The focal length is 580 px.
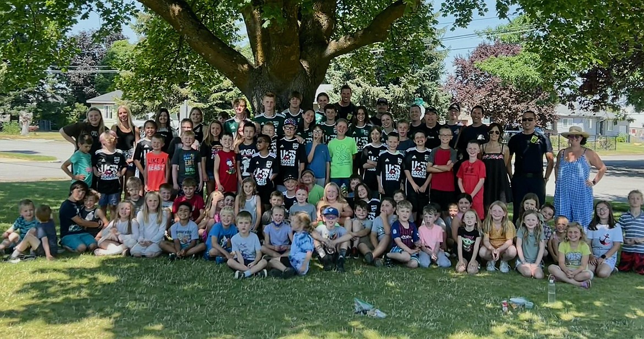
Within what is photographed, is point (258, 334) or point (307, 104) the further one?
point (307, 104)

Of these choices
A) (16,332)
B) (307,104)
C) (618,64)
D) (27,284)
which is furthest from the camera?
(618,64)

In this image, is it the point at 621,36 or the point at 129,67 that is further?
the point at 129,67

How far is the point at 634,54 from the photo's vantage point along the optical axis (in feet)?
65.5

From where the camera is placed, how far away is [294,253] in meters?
7.00

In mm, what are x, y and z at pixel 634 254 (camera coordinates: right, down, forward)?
(4000, 1087, 7410)

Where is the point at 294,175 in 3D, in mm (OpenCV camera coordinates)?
(-409, 85, 8523)

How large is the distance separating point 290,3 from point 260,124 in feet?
6.20

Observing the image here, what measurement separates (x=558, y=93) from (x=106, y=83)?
158ft

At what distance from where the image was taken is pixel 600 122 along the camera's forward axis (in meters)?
70.8

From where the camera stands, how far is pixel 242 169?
8.46 meters

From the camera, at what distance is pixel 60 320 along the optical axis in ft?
16.9

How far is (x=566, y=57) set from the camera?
11781mm

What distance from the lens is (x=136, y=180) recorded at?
27.5 ft

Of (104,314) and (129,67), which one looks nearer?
(104,314)

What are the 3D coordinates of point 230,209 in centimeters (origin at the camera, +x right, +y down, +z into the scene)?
(-119, 53, 753)

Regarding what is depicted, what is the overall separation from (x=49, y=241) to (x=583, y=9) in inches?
323

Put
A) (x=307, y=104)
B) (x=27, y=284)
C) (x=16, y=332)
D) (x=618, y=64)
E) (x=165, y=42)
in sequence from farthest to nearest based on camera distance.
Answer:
1. (x=618, y=64)
2. (x=165, y=42)
3. (x=307, y=104)
4. (x=27, y=284)
5. (x=16, y=332)

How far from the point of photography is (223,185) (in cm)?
862

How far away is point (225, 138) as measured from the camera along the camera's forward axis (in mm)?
8578

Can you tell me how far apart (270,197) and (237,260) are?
1.26m

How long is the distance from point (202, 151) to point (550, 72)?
25.8ft

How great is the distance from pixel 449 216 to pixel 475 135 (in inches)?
57.5
